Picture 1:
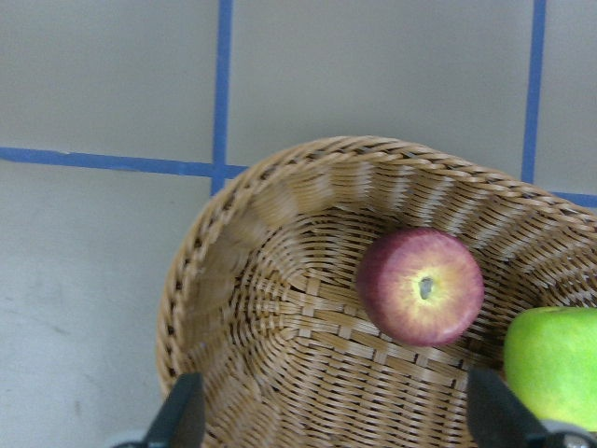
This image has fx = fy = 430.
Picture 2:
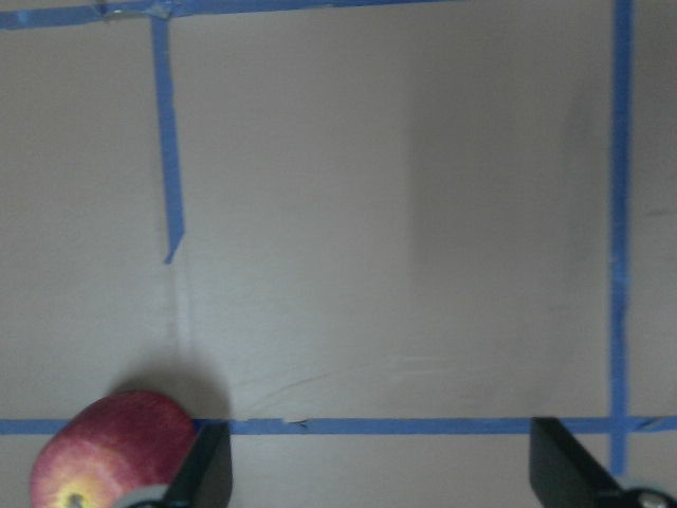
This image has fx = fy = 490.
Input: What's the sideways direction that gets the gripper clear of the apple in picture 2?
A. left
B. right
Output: B.
